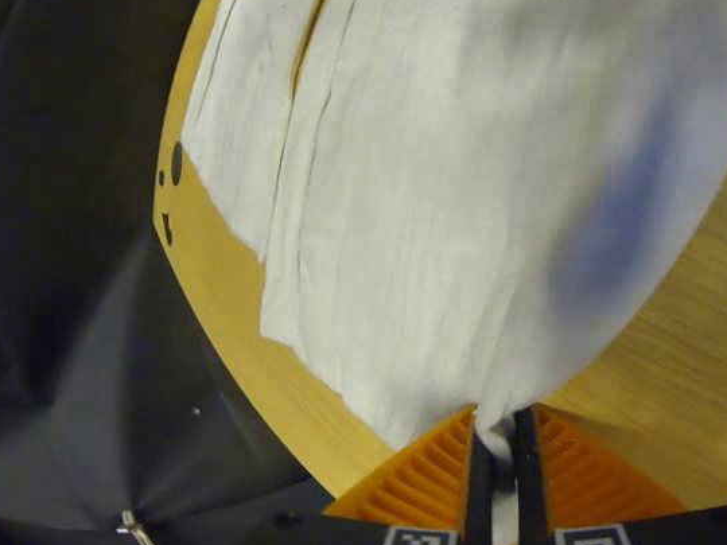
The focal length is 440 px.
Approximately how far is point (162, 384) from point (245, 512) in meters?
0.26

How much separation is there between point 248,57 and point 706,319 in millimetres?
338

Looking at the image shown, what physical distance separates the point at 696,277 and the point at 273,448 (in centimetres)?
69.5

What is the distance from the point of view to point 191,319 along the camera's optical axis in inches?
25.61

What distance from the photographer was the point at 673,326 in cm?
9.3

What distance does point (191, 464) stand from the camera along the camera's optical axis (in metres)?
0.58

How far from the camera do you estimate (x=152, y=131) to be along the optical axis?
54.9 cm

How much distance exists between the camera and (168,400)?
1.971ft

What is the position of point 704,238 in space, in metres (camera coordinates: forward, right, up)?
(0.082, 0.084, 0.008)

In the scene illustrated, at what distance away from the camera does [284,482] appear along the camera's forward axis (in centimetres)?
63.7

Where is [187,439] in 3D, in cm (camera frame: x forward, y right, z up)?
(59.4, -29.6, -29.2)

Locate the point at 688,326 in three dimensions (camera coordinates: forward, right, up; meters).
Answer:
(0.089, 0.083, -0.019)

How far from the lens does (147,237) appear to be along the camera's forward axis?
622 mm

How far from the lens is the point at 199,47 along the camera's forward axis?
1.519ft

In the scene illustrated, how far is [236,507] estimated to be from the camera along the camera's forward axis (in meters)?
0.58
